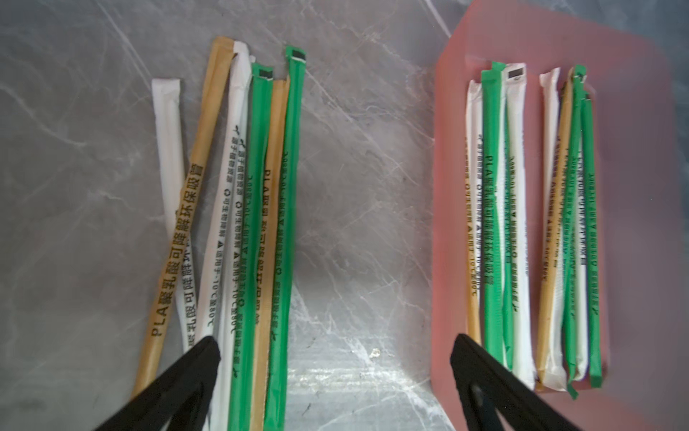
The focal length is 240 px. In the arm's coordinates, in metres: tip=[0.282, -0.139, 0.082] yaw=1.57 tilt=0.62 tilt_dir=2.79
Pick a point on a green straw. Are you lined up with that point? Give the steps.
Green straw: pixel (242, 361)
Spot straight below the gripper: (314, 304)
Offset right in the picture ≈ -0.044 m
Offset up in the picture ≈ -0.026 m
Picture right, in the arm's axes = (cos(yaw), sin(yaw)) = (cos(1.57), sin(1.57)) = (0.001, 1.000)
Picture up, in the arm's axes = (-sin(yaw), cos(yaw)) = (-1.000, 0.001)
Move = offset right * picture right + offset up * picture up = -0.044 * (0.001, 1.000) + (-0.026) * (-1.000, 0.001) = (0.026, -0.044) m
Goal = tip + move = (0.282, -0.139) + (0.026, -0.044) = (0.308, -0.183) m
Distance to move = sqrt(0.026^2 + (-0.044)^2) = 0.051 m
Lined up (within 0.02 m)? 0.051 >= 0.02, so no
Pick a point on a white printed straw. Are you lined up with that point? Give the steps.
White printed straw: pixel (163, 87)
Spot straight below the gripper: (314, 304)
Offset right in the picture ≈ -0.095 m
Offset up in the picture ≈ 0.129 m
Picture right, in the arm's axes = (cos(yaw), sin(yaw)) = (cos(1.57), sin(1.57)) = (0.001, 1.000)
Picture up, in the arm's axes = (-sin(yaw), cos(yaw)) = (-1.000, 0.001)
Move = offset right * picture right + offset up * picture up = -0.095 * (0.001, 1.000) + 0.129 * (-1.000, 0.001) = (-0.129, -0.095) m
Goal = tip + move = (0.282, -0.139) + (-0.129, -0.095) = (0.153, -0.234) m
Distance to move = sqrt((-0.129)^2 + (-0.095)^2) = 0.160 m
Lined up (within 0.02 m)? 0.160 >= 0.02, so no
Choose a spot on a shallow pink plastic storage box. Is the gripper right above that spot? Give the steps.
Shallow pink plastic storage box: pixel (506, 30)
Spot straight below the gripper: (314, 304)
Offset right in the picture ≈ 0.132 m
Offset up in the picture ≈ 0.179 m
Picture right, in the arm's axes = (cos(yaw), sin(yaw)) = (cos(1.57), sin(1.57)) = (0.001, 1.000)
Picture up, in the arm's axes = (-sin(yaw), cos(yaw)) = (-1.000, 0.001)
Move = offset right * picture right + offset up * picture up = 0.132 * (0.001, 1.000) + 0.179 * (-1.000, 0.001) = (-0.179, 0.132) m
Goal = tip + move = (0.282, -0.139) + (-0.179, 0.132) = (0.103, -0.007) m
Distance to move = sqrt((-0.179)^2 + 0.132^2) = 0.222 m
Lined up (within 0.02 m)? 0.222 >= 0.02, so no
